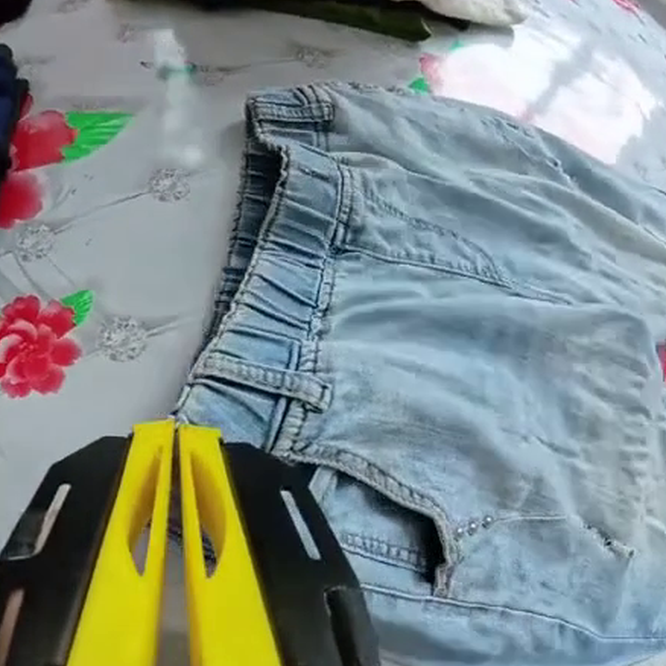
Prompt: Does the camera see pixel (26,78) from a shorter distance than pixel (8,476)? Answer yes or no.
Response: No.

Prompt: Give me the direct distance from pixel (8,476) to pixel (111,151). [millimeters]
Response: 292

Prompt: 100 millimetres: is pixel (46,126) farther than that from the camera? Answer yes or no.
Response: Yes.

Prompt: Depth of pixel (202,274) from the viewer, in millimeters?
Response: 317

Prompt: What is the distance between pixel (202,274) and pixel (171,247), measured point to point, in millimeters?
Response: 35

Prompt: Tell me how far into the scene pixel (171,247) sits, measured from the camera. [millimeters]
Response: 318

